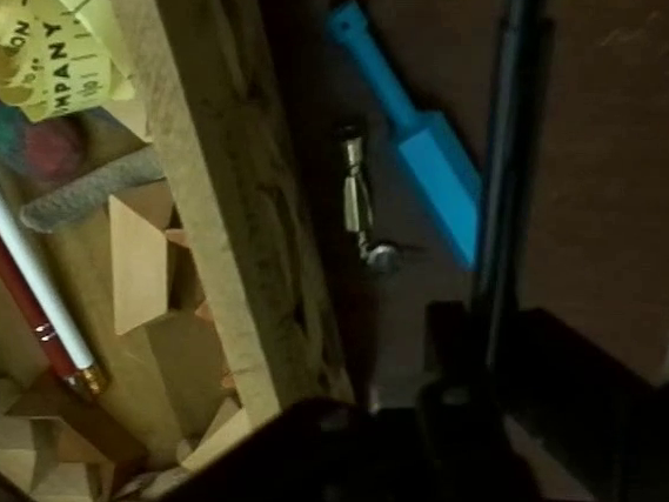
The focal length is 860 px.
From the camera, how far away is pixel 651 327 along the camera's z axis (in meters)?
0.378

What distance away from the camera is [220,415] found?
383 mm

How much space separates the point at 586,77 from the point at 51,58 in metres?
0.189

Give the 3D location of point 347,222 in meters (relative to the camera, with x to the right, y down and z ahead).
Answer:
(0.005, -0.012, 0.356)

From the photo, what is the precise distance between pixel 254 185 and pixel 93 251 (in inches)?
4.61

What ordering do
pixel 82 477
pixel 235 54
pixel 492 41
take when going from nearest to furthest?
pixel 235 54, pixel 492 41, pixel 82 477

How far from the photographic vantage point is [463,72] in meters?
0.324

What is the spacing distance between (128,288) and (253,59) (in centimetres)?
11.4

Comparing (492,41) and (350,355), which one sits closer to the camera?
(492,41)

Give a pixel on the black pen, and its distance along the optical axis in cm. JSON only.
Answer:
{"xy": [522, 91], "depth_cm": 13.4}

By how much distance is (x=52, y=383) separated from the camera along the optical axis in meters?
0.386

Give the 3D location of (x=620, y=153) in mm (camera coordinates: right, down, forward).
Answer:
(112, -38, 336)

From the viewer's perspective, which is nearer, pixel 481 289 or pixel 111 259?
pixel 481 289

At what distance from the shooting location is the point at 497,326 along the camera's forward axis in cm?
15.2

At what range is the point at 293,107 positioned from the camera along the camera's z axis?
0.336m

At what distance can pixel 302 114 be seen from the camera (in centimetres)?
33.8

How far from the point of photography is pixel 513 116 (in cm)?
13.6

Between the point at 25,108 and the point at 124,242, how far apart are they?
68mm
